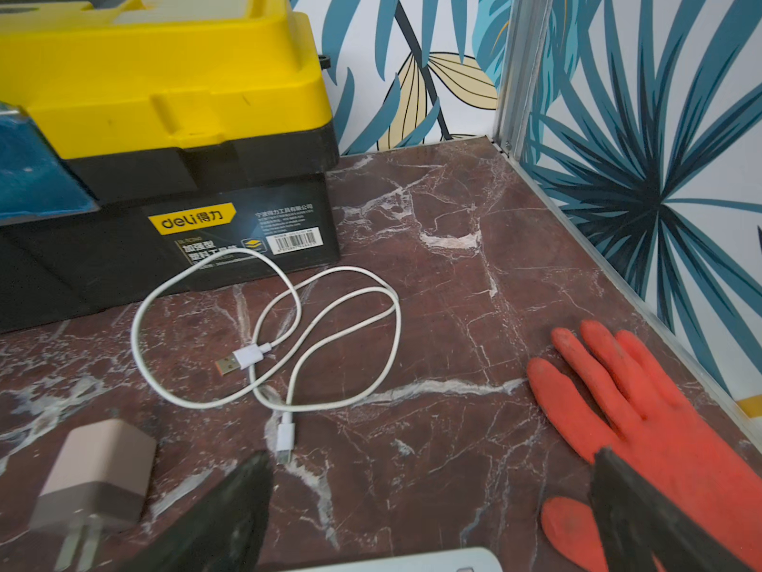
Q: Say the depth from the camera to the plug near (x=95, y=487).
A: Roughly 16.1 centimeters
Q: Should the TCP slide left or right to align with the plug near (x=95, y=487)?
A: Left
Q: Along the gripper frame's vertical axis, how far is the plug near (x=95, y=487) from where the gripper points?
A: 7.1 centimeters down
